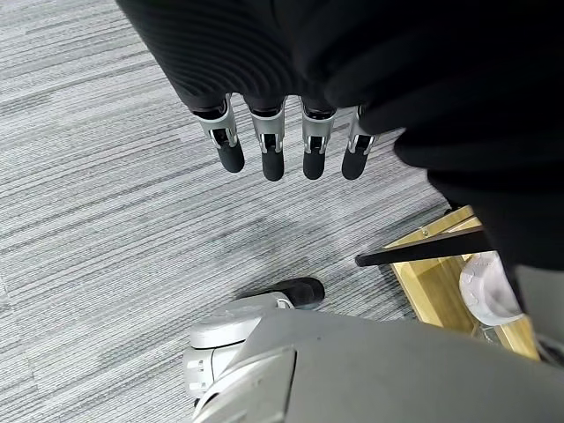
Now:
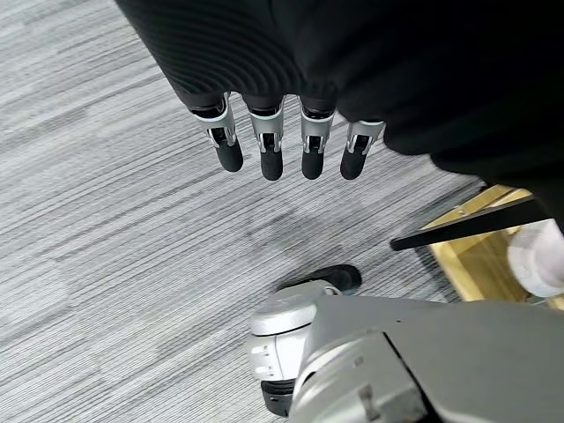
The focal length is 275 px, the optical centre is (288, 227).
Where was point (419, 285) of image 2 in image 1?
[380, 303]
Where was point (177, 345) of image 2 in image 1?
[122, 354]
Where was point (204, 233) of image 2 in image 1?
[165, 235]
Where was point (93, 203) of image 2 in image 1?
[45, 194]
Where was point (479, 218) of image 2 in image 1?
[435, 241]
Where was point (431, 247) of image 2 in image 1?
[393, 266]
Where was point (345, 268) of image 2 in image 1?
[308, 281]
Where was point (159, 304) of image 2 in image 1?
[107, 308]
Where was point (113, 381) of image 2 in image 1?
[47, 389]
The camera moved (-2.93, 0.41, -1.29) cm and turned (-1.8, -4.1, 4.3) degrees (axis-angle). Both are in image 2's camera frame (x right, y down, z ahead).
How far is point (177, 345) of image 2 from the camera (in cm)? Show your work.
In image 1: (122, 354)
Lens distortion: small
Without the rotation = (122, 354) rotated by (1.8, 4.1, -4.3) degrees = (159, 350)
Shift in x = 159 - 177 = -18 px
Pixels from centre = 159 - 288 = -129 px
Depth = (focal length * move right - pixels from centre * move ahead) / shift = (275 * (-2.93) - (-129) * (-1.29)) / (-18) = (-805.75 - 166.41) / (-18) = -972.16 / (-18) = 54.0 cm
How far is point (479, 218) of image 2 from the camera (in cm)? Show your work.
In image 1: (435, 241)
Lens distortion: small
Without the rotation = (435, 241) rotated by (1.8, 4.1, -4.3) degrees = (462, 220)
Shift in x = 462 - 479 = -17 px
Pixels from centre = 462 - 288 = 174 px
Depth = (focal length * move right - pixels from centre * move ahead) / shift = (275 * (-2.93) - 174 * (-1.29)) / (-17) = (-805.75 - (-224.46)) / (-17) = -581.29 / (-17) = 34.2 cm
